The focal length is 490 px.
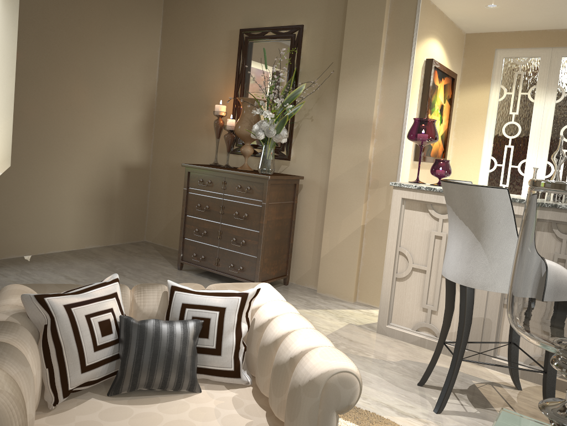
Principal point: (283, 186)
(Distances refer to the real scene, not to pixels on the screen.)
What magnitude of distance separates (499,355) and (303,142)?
189 cm

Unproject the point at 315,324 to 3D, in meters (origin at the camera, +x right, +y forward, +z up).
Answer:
(0.19, 2.86, -0.80)

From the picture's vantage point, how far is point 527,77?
3755mm

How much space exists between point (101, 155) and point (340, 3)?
229cm

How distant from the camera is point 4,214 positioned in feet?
11.6

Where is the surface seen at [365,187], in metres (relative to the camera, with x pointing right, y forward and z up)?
(0.55, 3.27, -0.01)

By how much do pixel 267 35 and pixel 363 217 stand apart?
1.58m

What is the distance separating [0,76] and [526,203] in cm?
378

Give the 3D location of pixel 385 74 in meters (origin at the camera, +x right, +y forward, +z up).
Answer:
(0.68, 3.24, 0.74)

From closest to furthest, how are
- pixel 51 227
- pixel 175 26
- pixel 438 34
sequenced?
pixel 438 34 < pixel 51 227 < pixel 175 26

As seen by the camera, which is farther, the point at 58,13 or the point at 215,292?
the point at 58,13

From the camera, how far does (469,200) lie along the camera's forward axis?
1.92m

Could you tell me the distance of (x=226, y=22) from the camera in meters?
4.02

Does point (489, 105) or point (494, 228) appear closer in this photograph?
point (494, 228)

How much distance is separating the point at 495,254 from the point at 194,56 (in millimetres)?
3149

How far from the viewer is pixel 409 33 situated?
3.15m

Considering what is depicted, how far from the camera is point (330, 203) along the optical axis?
343cm

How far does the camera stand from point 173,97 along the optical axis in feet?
14.4

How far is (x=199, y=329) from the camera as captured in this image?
131 cm

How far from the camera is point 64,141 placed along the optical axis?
3.83 m

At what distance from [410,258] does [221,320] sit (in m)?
1.64

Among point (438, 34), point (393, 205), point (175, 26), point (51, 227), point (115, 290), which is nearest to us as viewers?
point (115, 290)

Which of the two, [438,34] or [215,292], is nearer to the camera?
[215,292]
